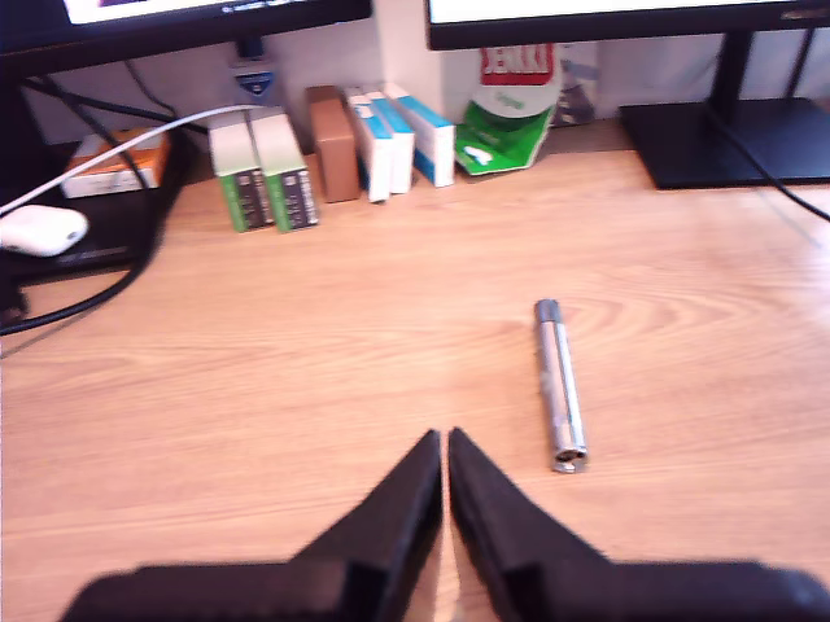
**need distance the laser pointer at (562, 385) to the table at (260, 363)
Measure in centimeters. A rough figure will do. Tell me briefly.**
Roughly 17 cm.

